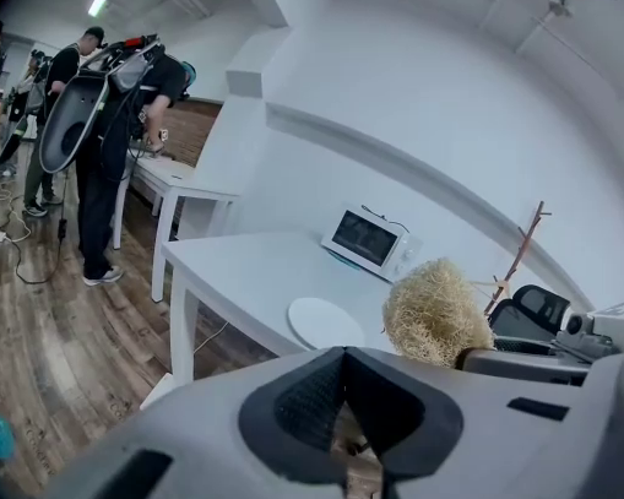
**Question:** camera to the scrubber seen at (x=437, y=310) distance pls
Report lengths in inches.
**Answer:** The scrubber seen at (x=437, y=310) sits about 3.9 inches away.

